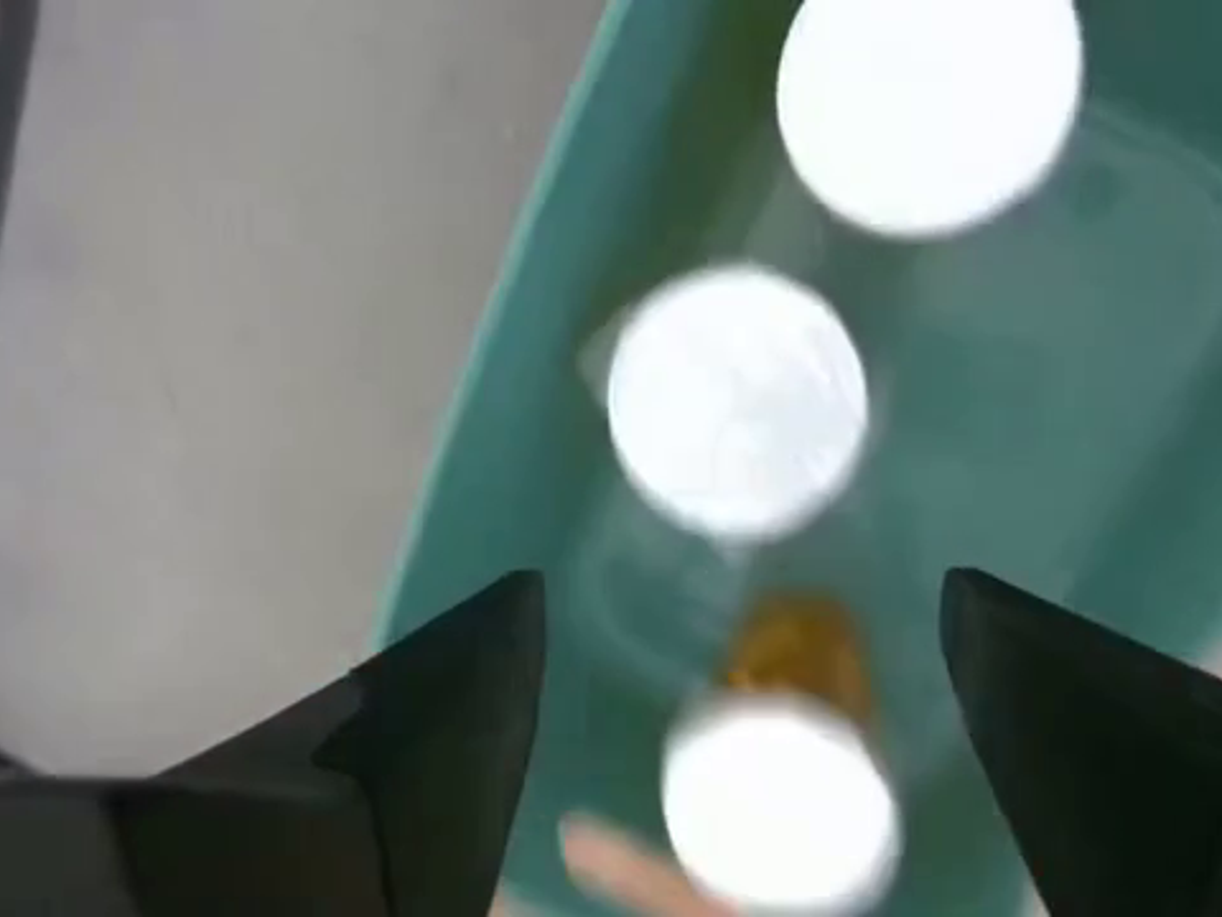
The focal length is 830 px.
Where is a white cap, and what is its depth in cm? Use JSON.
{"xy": [930, 85], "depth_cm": 11.9}
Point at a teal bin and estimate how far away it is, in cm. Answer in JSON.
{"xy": [1151, 352], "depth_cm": 18.2}
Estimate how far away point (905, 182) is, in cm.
12.3
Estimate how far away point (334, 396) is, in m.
1.173
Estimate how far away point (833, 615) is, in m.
0.211
